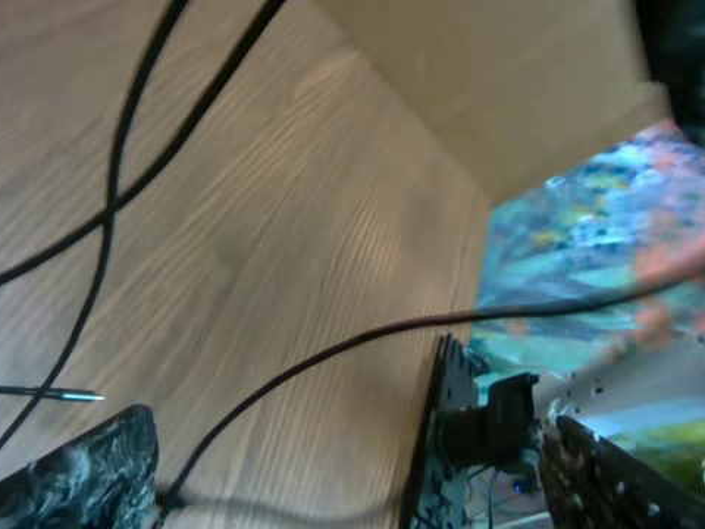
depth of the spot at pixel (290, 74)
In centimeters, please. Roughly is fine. 69
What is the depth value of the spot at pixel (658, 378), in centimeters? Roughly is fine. 37
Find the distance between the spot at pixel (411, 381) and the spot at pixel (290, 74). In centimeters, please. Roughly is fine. 46
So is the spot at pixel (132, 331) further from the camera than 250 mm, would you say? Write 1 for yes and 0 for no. 1
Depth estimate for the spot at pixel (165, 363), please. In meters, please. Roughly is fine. 0.41
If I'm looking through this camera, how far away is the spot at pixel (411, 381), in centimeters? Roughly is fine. 61
